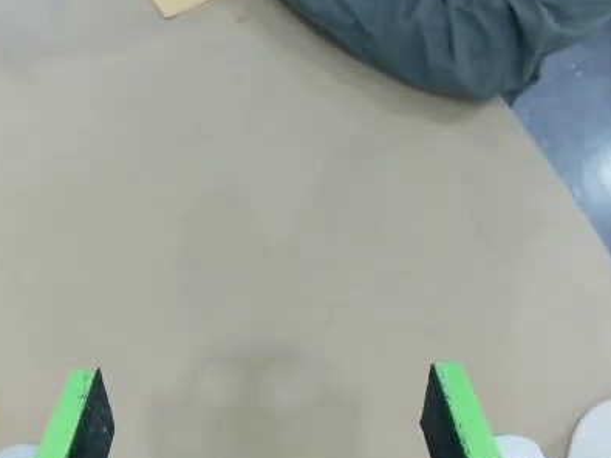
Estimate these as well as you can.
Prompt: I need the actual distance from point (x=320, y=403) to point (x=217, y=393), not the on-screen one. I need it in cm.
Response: I get 8.3 centimetres.

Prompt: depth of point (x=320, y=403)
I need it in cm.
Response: That's 43.6 centimetres.

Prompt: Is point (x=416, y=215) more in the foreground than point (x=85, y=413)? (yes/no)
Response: No.

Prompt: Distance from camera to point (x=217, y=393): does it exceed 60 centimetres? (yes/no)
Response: No.

